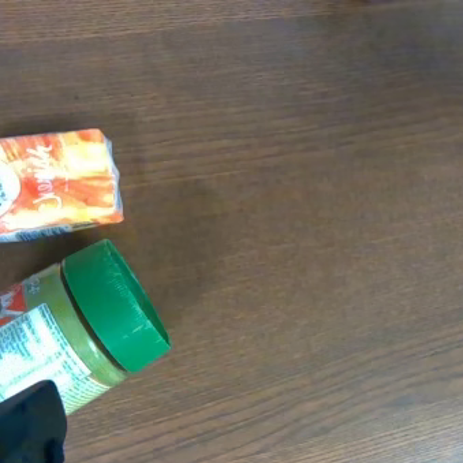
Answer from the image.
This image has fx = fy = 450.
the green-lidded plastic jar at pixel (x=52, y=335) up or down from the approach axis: Down.
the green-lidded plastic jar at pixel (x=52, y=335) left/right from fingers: 9.8 centimetres to the left.
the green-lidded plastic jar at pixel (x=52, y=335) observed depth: 18.8 centimetres.
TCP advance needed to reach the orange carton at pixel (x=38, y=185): 15.7 centimetres.
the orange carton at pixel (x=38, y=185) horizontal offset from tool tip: 13.2 centimetres to the left.
